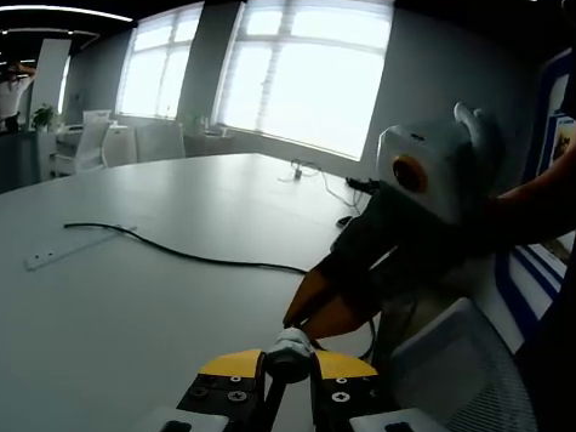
- Tell me the distance from the viewpoint to the spot at [351, 187]. Answer in cm.
- about 169.6 centimetres
- Which one is deeper in the image, the spot at [258, 17] or the spot at [401, 32]?
- the spot at [258, 17]
- Give me the range from the camera to the gland near [290, 351]. Answer in cm.
- about 10.2 centimetres
- what's the real distance the spot at [258, 17] to the gland near [290, 351]
Answer in cm.
- about 338.6 centimetres
- Which of the spot at [189, 248] and the spot at [141, 394] is the camera farther from?
- the spot at [189, 248]
- distance from camera to the spot at [302, 146]? Answer in cm.
- about 251.9 centimetres
- Distance of the spot at [275, 260] from the lens? Answer in cm.
- about 56.3 centimetres
